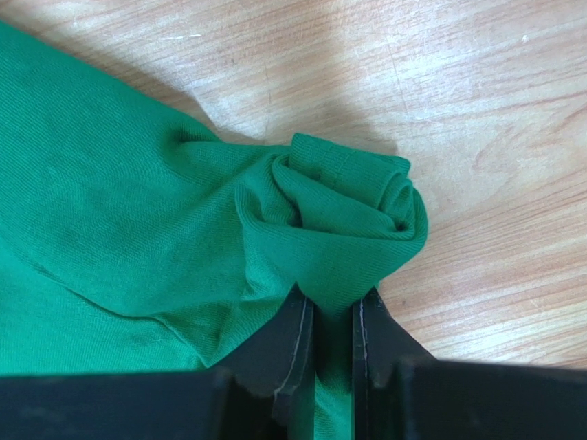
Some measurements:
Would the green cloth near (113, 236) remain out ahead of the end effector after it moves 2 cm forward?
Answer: nope
